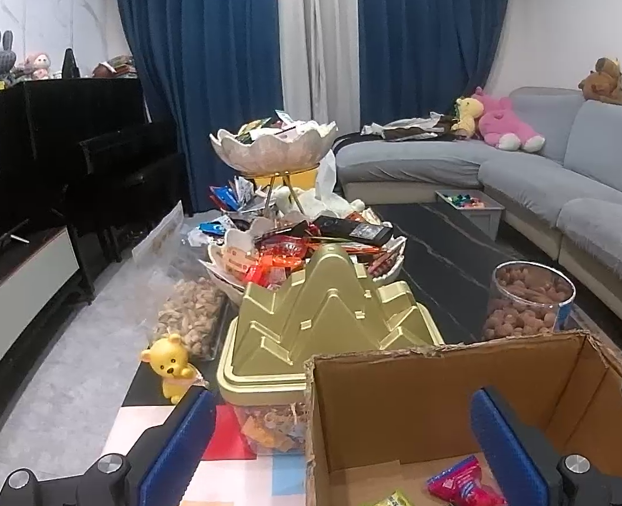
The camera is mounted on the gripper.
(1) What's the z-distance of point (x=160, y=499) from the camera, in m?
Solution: roughly 0.066 meters
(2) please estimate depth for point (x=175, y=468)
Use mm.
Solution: roughly 78 millimeters
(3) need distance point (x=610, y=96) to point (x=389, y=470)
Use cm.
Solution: roughly 223.2 centimeters
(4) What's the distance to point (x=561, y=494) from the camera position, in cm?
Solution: roughly 5.2 centimeters
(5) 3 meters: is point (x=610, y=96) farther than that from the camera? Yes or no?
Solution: no
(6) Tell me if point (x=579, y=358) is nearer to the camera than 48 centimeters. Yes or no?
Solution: yes
